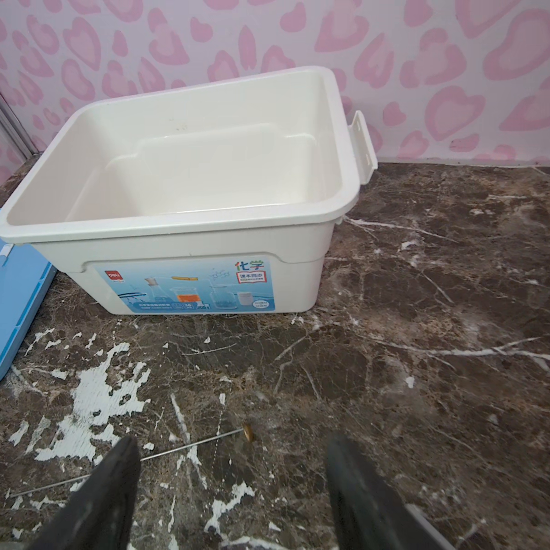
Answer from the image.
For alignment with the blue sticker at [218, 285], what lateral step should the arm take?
Close to 0.8 cm left.
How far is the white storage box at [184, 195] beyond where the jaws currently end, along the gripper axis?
42.0 cm in the pointing direction.
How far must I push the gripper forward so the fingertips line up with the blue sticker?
Roughly 22.1 cm ahead of the tips.
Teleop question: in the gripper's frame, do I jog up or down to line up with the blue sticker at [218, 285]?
You'd move down.
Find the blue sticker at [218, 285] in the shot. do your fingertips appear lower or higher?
The fingertips are lower in the shot.
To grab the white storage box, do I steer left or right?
Left, no doubt.
